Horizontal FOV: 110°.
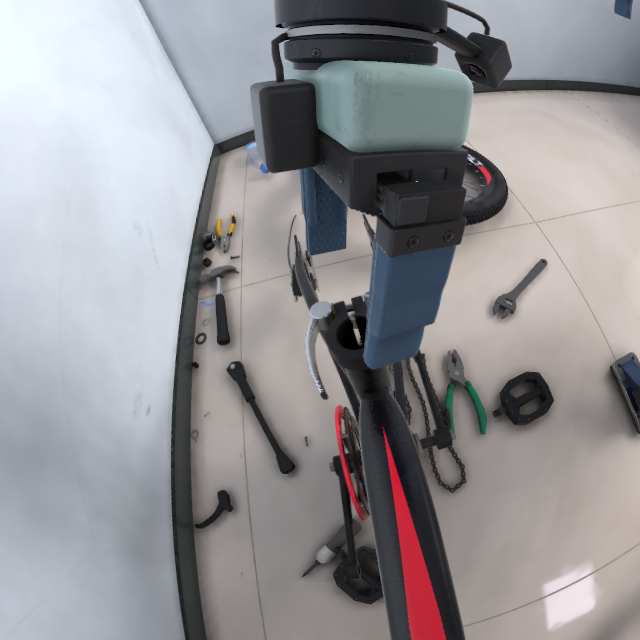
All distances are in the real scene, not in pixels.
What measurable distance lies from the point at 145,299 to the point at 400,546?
0.65 m

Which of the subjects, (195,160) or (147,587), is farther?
(195,160)

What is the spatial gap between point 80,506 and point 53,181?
515 mm

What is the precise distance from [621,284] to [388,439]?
773 millimetres

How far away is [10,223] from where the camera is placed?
0.31 metres

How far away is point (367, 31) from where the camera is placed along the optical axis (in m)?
0.08

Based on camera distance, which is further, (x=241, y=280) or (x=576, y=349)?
(x=241, y=280)

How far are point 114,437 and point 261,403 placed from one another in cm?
30.3

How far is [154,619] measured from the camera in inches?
13.54

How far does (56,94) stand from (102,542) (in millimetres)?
780

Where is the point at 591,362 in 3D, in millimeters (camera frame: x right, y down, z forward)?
(548, 86, 513)

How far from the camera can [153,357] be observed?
0.62 meters

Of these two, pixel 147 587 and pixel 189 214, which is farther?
pixel 189 214

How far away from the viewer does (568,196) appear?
73.1 centimetres

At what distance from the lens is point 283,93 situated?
0.10m

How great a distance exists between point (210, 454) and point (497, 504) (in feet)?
1.83

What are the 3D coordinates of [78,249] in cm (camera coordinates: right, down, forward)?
(-41.4, -12.1, 45.9)

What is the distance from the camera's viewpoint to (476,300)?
654 millimetres

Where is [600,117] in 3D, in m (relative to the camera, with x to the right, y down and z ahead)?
(1.241, -0.896, 0.902)

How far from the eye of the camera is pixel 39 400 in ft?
1.07

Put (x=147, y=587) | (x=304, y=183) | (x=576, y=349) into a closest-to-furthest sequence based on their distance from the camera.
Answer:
(x=304, y=183)
(x=147, y=587)
(x=576, y=349)

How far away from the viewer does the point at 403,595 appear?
145mm

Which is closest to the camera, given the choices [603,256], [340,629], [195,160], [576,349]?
[340,629]
